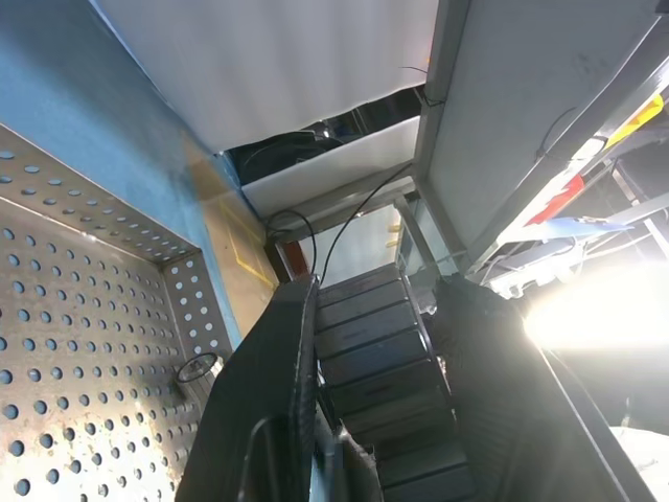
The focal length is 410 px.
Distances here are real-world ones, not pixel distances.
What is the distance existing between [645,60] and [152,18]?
20.17 inches

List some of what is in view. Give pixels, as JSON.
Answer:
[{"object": "strong light source", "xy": [617, 314]}]

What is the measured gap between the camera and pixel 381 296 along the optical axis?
0.309 feet

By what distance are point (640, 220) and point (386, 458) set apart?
39.51 inches

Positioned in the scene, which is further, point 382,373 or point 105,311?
point 105,311

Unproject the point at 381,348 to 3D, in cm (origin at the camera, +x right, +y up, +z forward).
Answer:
(0.9, -2.0, 8.6)

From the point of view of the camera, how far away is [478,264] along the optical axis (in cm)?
84.4

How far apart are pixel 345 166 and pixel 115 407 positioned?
809mm

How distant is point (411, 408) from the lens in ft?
0.272

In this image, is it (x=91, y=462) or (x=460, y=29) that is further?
(x=460, y=29)

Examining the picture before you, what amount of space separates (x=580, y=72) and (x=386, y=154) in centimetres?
60.4

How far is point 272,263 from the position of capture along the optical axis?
36.90 inches

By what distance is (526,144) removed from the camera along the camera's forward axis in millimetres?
519

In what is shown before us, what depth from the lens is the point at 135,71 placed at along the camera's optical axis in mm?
512

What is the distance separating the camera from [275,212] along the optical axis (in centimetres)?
102.7

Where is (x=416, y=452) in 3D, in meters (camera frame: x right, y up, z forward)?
(0.016, -0.041, 0.083)

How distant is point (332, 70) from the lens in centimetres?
65.1

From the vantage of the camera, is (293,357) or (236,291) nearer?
(293,357)
